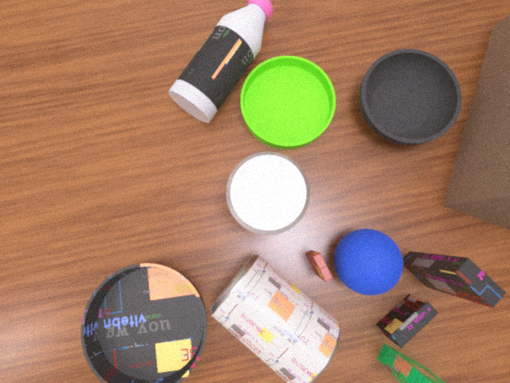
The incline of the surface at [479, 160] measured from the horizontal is 90 degrees.
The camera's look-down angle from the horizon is 82 degrees.
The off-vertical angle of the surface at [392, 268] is 66 degrees.
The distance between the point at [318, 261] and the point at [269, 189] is 103 millimeters.
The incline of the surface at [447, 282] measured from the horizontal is 90 degrees.
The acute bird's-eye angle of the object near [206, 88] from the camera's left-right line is 57 degrees.
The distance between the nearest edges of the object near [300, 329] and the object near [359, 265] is 33 millimeters.
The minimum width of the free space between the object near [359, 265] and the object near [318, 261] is 10 millimeters.
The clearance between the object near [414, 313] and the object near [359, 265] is 32 millimeters.
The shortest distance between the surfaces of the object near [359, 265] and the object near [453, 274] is 15 millimeters.
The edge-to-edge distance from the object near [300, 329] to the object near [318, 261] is 22 millimeters.
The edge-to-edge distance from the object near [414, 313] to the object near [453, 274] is 19 millimeters.
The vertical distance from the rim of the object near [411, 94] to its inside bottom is 28 millimeters.
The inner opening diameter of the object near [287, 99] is 105 millimeters.
